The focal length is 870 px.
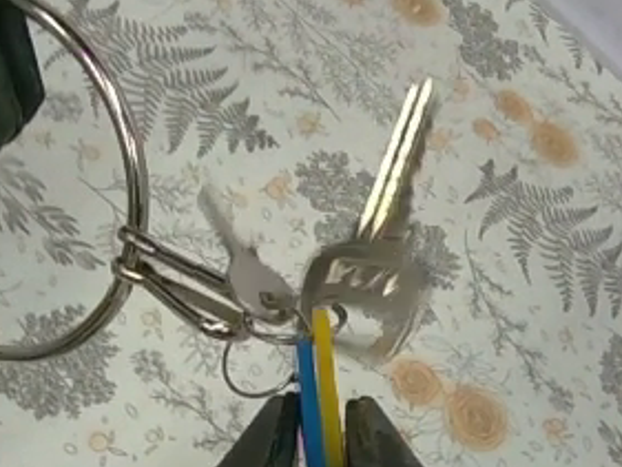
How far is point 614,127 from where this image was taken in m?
0.66

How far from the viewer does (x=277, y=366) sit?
464mm

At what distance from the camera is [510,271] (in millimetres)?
553

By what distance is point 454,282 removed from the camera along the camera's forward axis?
0.53m

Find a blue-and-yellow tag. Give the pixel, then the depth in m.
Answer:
(315, 426), 0.124 m

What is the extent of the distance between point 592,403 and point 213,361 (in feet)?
0.77

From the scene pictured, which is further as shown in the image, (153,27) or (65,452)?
(153,27)

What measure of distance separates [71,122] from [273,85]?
0.13m

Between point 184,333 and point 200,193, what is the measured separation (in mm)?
89

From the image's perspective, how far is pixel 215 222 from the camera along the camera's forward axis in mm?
485

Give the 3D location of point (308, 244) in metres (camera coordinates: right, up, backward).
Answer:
(-0.001, -0.007, -0.513)

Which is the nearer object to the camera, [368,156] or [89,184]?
[89,184]

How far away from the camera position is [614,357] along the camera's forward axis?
54.4cm

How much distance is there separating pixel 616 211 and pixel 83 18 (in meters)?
0.38

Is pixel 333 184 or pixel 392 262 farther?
pixel 333 184

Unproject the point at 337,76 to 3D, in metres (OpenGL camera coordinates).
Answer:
(0.018, 0.105, -0.594)

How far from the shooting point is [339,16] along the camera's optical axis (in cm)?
62.6

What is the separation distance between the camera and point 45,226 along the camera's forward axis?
1.522ft
